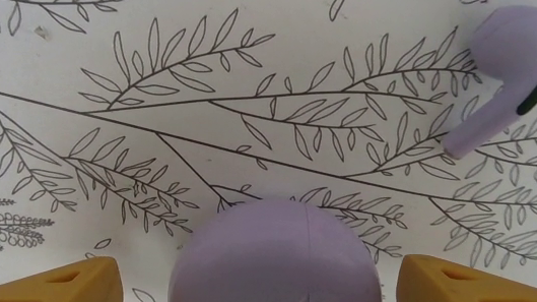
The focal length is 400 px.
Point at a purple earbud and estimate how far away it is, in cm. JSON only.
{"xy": [509, 76], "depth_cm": 7.6}
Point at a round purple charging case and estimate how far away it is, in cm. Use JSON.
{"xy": [275, 287], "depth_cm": 7.0}
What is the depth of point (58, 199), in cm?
9.9
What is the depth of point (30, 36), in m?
0.085
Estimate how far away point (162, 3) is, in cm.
8.2
